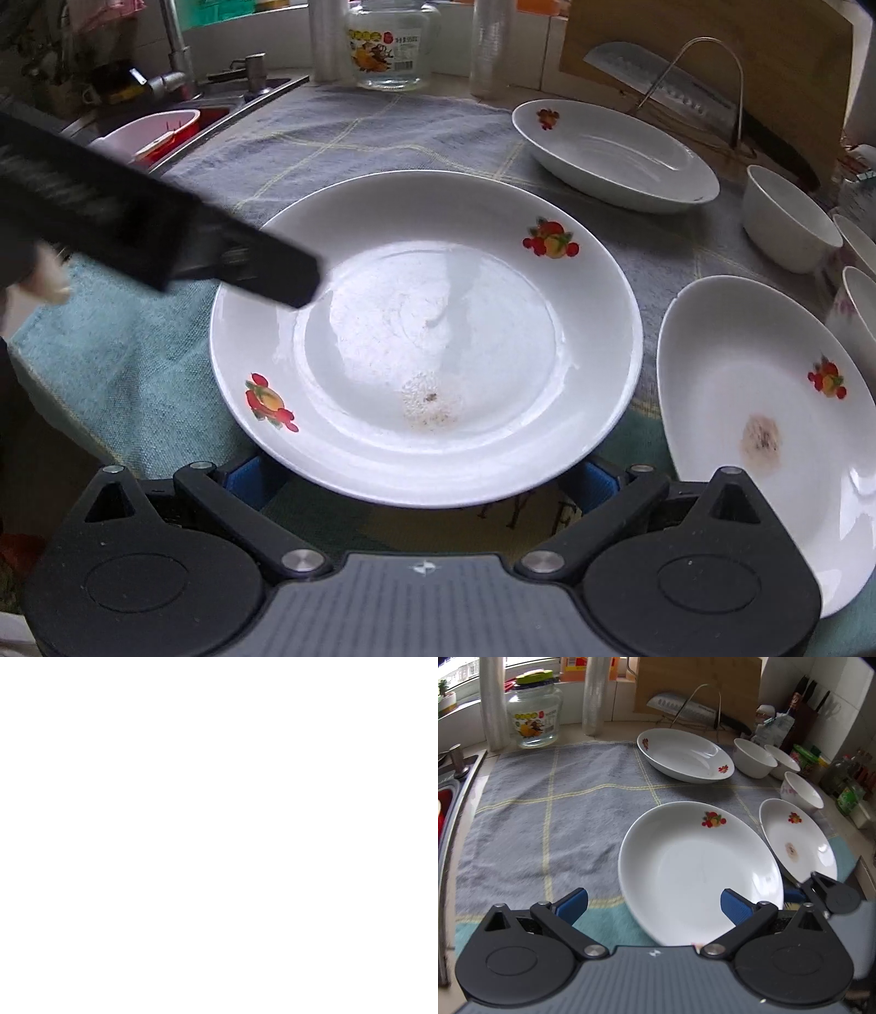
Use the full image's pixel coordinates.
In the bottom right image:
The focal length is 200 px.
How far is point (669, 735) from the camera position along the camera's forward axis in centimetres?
37.9

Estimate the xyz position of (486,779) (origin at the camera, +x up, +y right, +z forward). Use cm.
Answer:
(10.4, -28.4, 24.2)

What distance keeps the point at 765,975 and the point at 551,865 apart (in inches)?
7.87

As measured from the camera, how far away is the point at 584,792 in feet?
0.84

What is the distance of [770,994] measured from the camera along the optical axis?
3.3 cm

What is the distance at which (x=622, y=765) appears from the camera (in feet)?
1.03

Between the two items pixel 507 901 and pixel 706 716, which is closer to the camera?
pixel 507 901

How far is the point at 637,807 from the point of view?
0.26m

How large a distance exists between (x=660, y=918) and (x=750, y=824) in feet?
0.70

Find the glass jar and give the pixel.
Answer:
[534, 721]

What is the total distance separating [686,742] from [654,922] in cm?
36.1

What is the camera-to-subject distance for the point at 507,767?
264 millimetres

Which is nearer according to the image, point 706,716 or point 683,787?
point 683,787

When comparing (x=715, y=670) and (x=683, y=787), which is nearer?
(x=683, y=787)

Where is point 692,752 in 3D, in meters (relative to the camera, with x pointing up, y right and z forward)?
(0.179, 0.076, 0.383)

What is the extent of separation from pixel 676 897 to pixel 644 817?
8.7 centimetres

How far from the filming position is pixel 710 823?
0.25 m

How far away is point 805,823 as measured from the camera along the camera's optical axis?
0.31m
